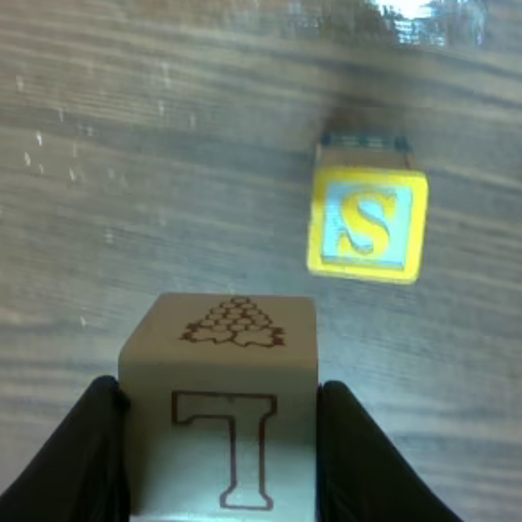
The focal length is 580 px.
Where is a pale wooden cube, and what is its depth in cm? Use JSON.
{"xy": [218, 353], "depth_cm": 8.8}
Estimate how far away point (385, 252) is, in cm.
15.8
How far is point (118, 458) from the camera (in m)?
0.08
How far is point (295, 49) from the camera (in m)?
0.21
